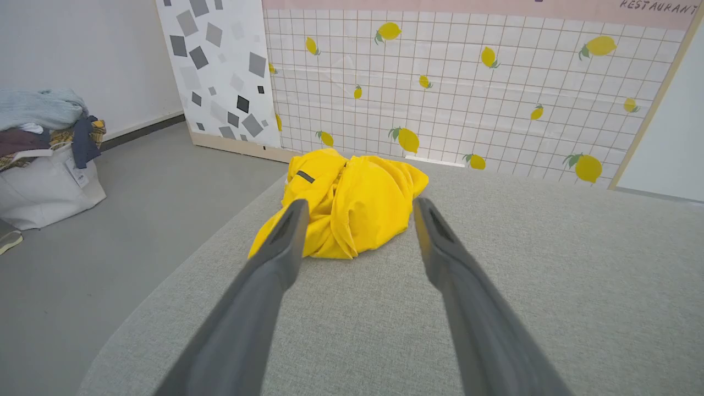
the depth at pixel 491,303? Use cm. About 6.3 centimeters
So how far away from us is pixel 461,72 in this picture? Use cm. About 82.4 centimeters
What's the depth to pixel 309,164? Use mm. About 319 millimeters
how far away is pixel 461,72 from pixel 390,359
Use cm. About 85.0 centimeters
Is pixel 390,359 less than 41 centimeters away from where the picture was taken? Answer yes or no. Yes
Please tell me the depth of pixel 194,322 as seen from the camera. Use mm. About 240 millimeters
